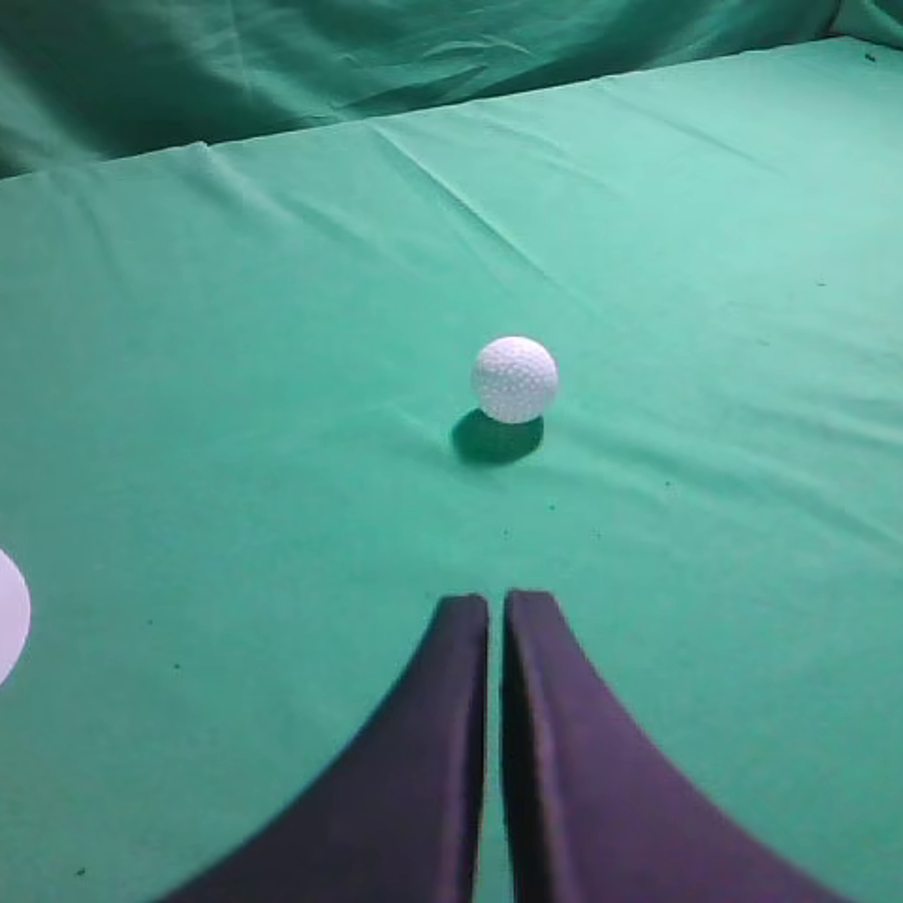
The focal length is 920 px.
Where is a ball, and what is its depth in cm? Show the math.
Pixel: (514, 377)
Opposite edges: (515, 337), (515, 424)
Span in pixels = 424 - 337 = 87 px
Real span ≈ 3.9 cm
Depth = focal length · real span / span in pixels = 920 · 3.9 / 87 = 41.2 cm
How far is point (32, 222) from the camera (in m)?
0.59
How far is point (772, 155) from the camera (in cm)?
70.2
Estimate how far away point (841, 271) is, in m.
0.56
